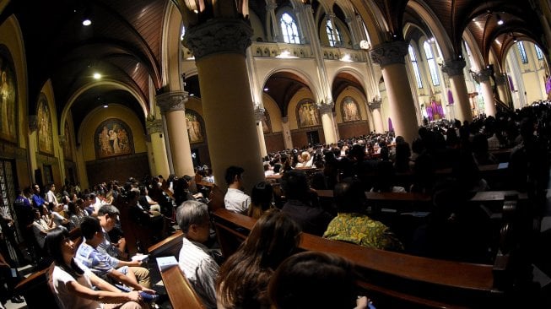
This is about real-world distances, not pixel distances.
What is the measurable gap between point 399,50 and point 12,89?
38.9 feet

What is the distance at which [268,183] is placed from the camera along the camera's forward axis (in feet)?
12.1

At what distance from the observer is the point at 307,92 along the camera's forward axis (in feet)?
94.3

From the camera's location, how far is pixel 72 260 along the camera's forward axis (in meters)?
2.77

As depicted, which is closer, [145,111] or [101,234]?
[101,234]

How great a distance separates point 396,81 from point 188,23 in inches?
247

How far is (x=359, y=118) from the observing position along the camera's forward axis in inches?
1248

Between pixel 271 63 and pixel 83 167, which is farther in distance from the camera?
pixel 83 167

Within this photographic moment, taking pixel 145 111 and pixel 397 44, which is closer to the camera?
pixel 397 44

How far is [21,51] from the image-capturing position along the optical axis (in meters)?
11.0

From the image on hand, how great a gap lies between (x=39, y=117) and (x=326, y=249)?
15658 mm

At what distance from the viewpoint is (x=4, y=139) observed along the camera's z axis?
9.55 metres

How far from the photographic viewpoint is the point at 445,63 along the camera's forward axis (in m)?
14.9

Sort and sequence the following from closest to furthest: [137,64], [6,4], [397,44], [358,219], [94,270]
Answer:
1. [358,219]
2. [94,270]
3. [6,4]
4. [397,44]
5. [137,64]

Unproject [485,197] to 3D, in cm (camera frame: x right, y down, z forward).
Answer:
(166, 34, 267)

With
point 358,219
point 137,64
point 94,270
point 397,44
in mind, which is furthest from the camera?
point 137,64

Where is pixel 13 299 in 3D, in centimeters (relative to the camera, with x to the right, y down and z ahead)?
(-370, 204, 477)

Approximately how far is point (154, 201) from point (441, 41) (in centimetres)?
1371

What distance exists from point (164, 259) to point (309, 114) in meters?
26.7

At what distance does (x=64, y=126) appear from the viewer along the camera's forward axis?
63.6 ft

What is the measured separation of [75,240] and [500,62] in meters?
31.2

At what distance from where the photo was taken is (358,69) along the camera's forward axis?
24.1 m

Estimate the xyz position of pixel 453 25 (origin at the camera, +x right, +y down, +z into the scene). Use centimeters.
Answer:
(789, -570, 1500)
